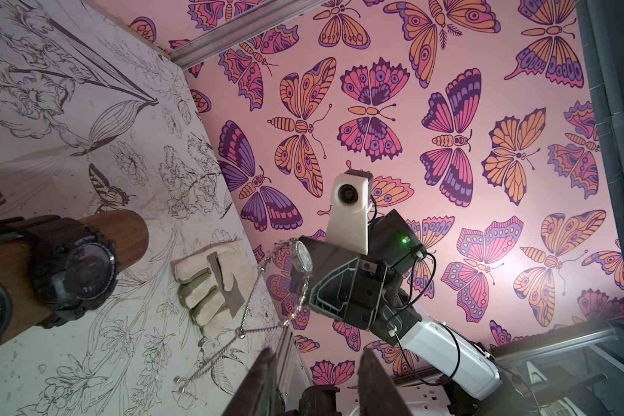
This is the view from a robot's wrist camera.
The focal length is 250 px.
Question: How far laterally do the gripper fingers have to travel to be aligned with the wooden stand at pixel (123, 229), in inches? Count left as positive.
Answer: 7.0

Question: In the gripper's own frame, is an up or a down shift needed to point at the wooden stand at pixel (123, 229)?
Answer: down

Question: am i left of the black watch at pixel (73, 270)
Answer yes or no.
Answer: no

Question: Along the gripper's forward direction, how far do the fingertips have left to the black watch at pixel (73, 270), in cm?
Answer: 7.1

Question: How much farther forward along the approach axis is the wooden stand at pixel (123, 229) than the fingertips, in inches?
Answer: 5.4

